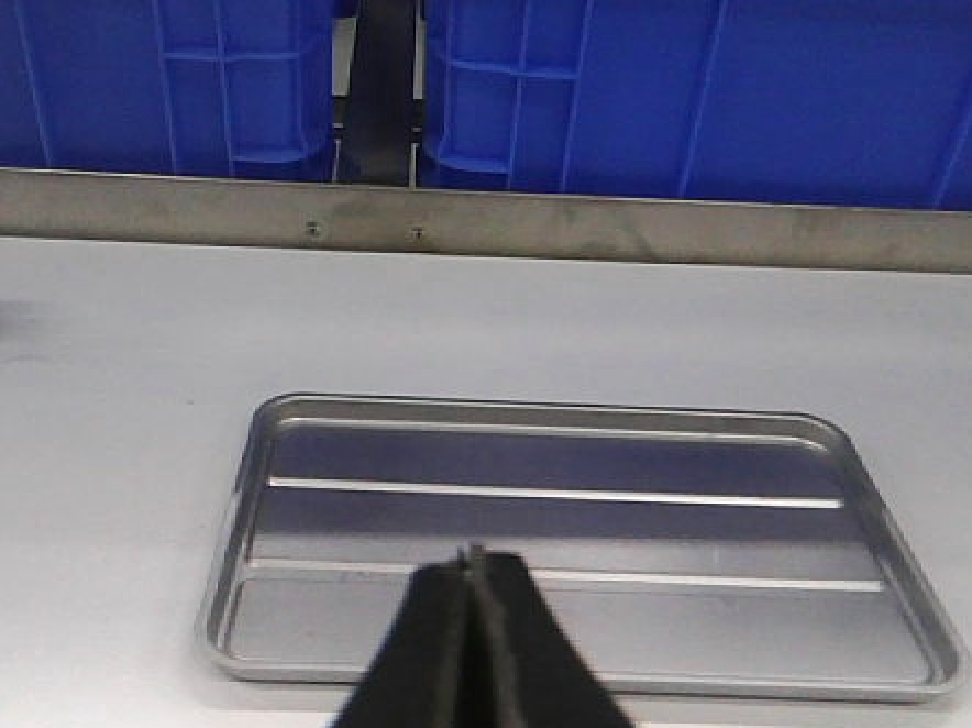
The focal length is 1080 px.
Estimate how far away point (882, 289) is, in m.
0.57
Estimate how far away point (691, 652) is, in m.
0.34
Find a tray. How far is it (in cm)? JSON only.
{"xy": [718, 555], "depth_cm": 37.9}
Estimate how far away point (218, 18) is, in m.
0.51
